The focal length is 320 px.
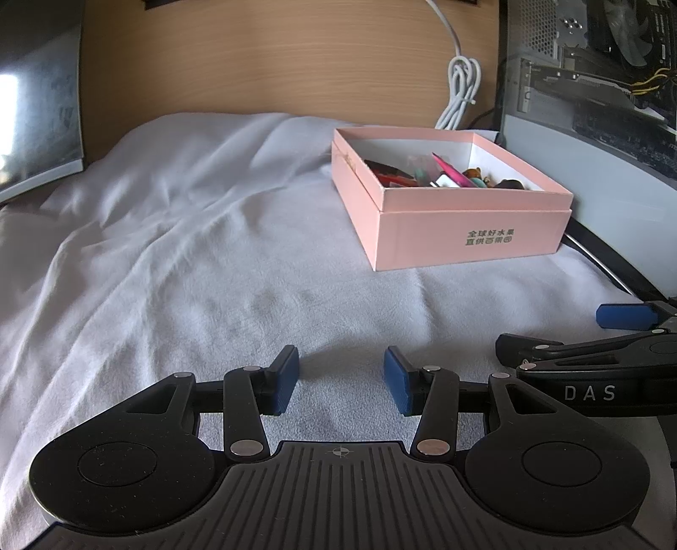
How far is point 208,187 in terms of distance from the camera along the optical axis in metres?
0.360

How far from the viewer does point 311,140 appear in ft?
1.203

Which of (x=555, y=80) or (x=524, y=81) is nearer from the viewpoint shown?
(x=555, y=80)

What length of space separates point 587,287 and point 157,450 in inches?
11.99

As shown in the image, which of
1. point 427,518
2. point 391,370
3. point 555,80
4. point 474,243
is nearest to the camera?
point 427,518

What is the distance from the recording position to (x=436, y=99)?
414 millimetres

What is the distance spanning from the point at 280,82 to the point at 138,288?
33.5 cm

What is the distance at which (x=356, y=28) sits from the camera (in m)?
0.340

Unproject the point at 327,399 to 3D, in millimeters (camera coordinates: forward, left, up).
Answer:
(151, 6, -60)

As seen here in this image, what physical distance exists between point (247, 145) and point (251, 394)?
34.9 centimetres

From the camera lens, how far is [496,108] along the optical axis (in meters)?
0.360

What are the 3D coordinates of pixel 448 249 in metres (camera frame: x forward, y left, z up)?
(0.240, -0.086, 0.024)

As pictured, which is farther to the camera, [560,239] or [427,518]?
[560,239]

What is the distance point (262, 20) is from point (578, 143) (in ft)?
1.387

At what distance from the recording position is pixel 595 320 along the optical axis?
7.35 inches

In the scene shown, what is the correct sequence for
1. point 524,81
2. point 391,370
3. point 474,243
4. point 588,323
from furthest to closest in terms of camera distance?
point 524,81
point 474,243
point 588,323
point 391,370

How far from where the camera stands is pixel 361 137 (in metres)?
0.362

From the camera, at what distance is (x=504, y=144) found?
1.197 feet

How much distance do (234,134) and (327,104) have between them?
0.144 meters

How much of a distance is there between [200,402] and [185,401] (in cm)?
1.3

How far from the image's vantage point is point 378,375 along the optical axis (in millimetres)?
162

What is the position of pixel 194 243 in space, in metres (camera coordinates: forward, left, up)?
(0.265, 0.131, 0.033)

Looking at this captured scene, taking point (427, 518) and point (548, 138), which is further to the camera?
point (548, 138)
